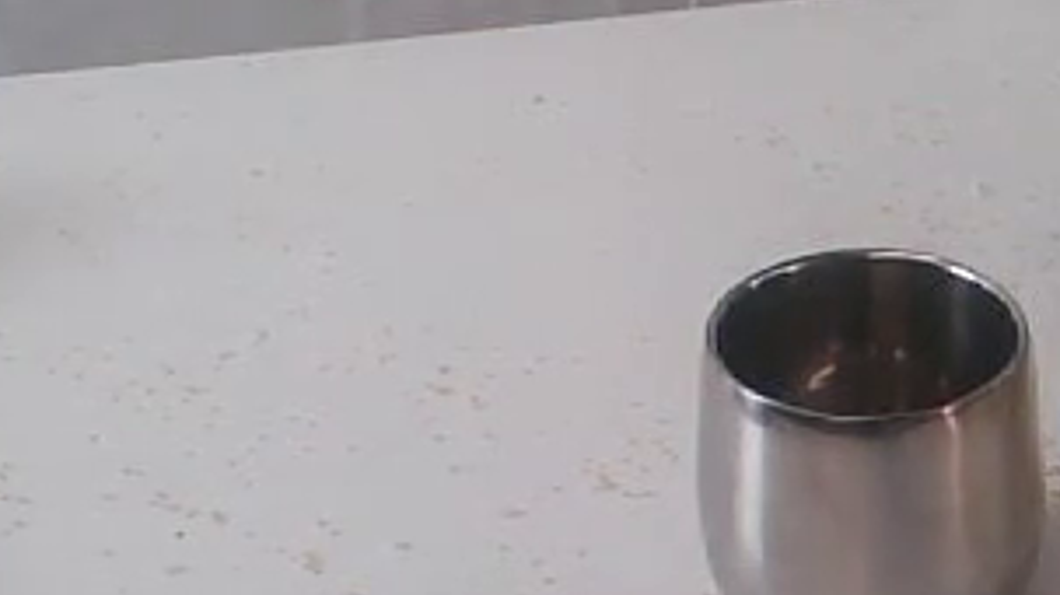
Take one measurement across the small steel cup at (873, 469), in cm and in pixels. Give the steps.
Real span ≈ 7.0 cm
Endpoints: (701, 469), (1040, 469)
Apparent span = 1040 - 701 = 339 px
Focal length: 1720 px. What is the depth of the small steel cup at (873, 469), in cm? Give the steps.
Distance from the camera = focal length · real span / apparent span = 1720 · 7.0 / 339 = 35.5 cm
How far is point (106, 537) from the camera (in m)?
0.43
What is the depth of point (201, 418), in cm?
48.0
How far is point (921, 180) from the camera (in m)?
0.57
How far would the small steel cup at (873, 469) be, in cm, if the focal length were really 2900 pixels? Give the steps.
Distance from the camera = focal length · real span / apparent span = 2900 · 7.0 / 339 = 59.9 cm
